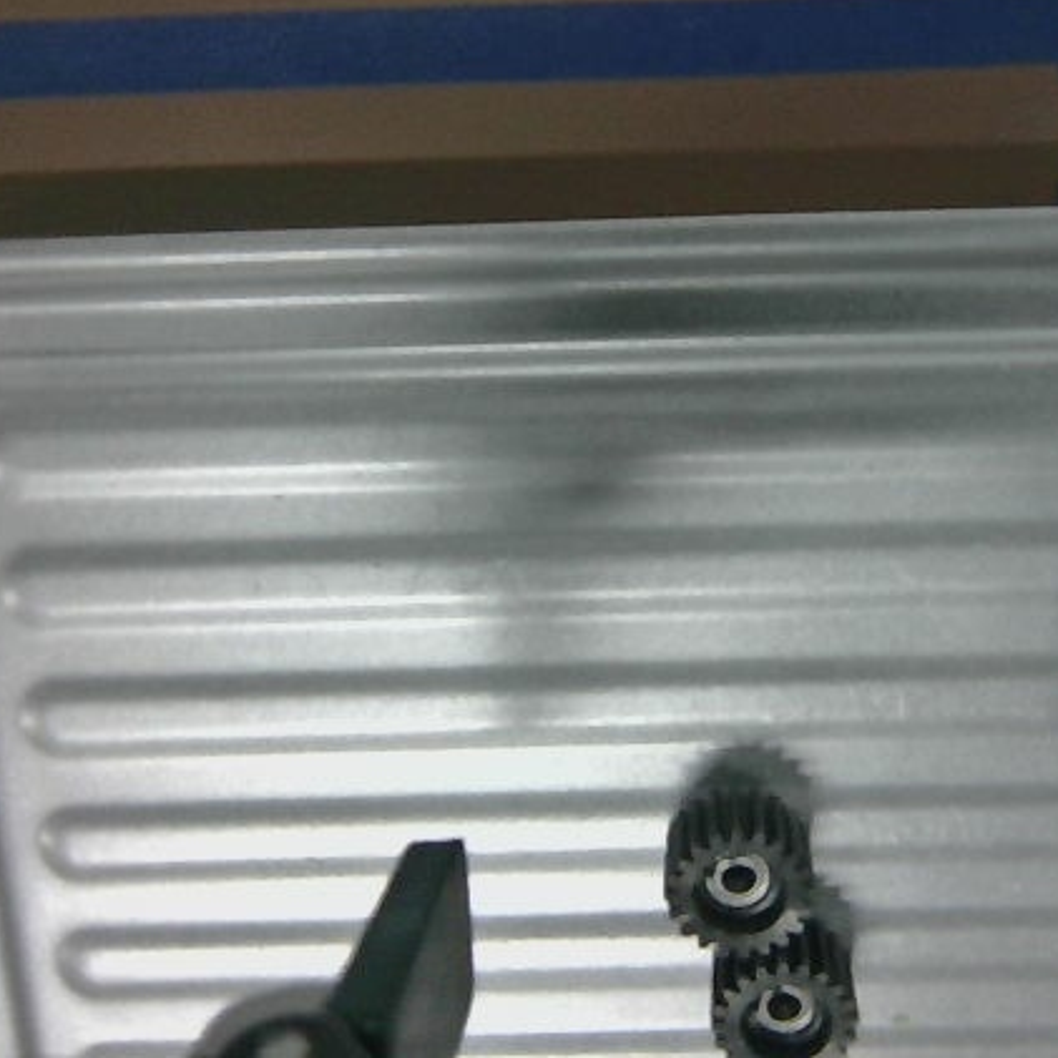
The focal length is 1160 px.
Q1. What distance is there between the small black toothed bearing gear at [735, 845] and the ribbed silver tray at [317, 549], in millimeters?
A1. 73

